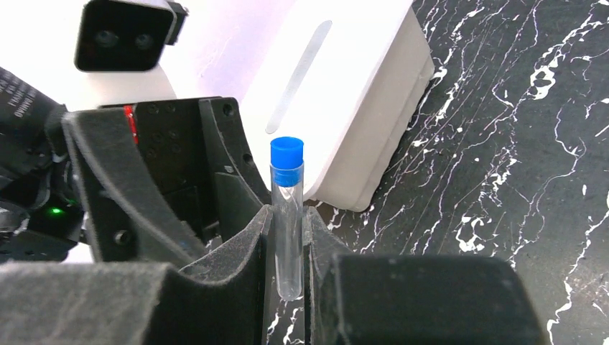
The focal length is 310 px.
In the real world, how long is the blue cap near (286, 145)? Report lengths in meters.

Roughly 0.019 meters at its longest.

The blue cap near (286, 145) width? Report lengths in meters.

The blue cap near (286, 145): about 0.012 meters.

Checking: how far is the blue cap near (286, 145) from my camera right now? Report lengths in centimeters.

Close to 11.5 centimeters.

